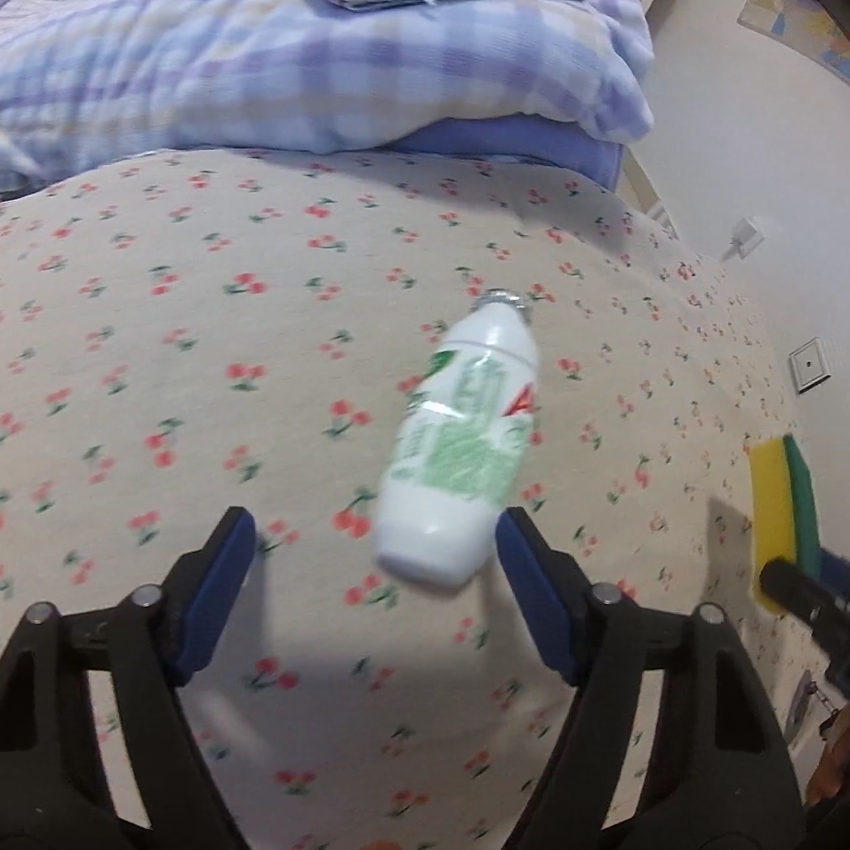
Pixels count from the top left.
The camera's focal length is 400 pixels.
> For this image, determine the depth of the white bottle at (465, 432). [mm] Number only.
135
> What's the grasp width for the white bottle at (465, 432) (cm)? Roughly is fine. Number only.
4
